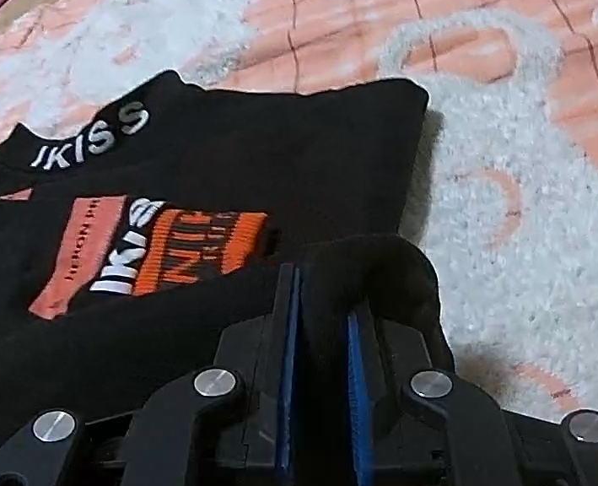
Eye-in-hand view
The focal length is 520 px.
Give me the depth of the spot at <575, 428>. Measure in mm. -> ~69 mm
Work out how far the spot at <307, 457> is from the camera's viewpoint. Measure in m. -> ~0.103 m
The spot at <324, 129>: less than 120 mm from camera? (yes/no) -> No
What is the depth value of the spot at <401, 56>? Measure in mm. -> ~257 mm
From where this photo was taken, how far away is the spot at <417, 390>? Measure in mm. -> ~79 mm
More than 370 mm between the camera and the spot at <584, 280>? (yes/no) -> No
